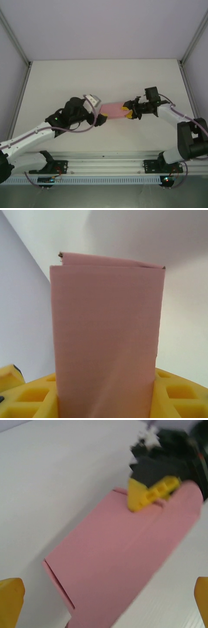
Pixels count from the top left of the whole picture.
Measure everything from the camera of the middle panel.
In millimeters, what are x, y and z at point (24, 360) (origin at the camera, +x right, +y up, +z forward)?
(-318, -189, 678)

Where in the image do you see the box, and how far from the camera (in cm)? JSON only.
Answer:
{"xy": [106, 322], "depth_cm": 6.3}

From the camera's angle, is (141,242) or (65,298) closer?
(65,298)

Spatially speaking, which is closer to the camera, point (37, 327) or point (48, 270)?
point (48, 270)

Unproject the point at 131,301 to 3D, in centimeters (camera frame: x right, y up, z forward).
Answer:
(1.0, 0.5, 6.3)

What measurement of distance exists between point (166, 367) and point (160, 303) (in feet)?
0.827

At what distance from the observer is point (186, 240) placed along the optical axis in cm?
12.3

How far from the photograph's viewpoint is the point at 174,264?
14.5 cm

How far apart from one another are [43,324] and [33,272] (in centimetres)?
22.3

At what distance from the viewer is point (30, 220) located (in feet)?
1.336

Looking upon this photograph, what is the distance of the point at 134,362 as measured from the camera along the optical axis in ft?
0.223

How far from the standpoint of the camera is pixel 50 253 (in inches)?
17.33

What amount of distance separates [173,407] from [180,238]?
0.118 metres

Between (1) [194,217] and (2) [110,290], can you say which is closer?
(2) [110,290]

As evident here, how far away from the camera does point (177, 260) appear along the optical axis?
5.50 inches

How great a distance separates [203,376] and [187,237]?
0.562 feet

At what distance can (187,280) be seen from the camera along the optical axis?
144mm

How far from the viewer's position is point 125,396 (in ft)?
0.231
